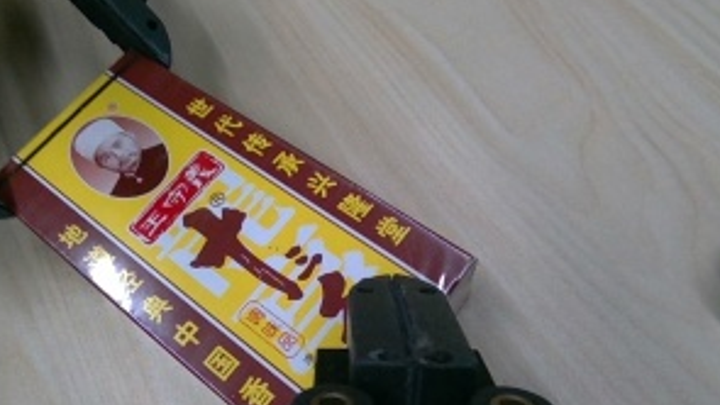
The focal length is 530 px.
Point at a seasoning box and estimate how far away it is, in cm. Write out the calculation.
Location: (223, 235)
Opposite edges: (148, 330), (303, 151)
Apparent size = √((303 − 148)² + (330 − 151)²) = 237 px
Physical size ≈ 5.7 cm
Distance = focal length × physical size / apparent size = 530 × 5.7 / 237 = 12.7 cm
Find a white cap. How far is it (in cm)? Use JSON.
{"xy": [101, 128], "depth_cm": 14.6}
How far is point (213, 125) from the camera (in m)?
0.140
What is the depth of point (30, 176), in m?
0.142
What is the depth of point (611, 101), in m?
0.155
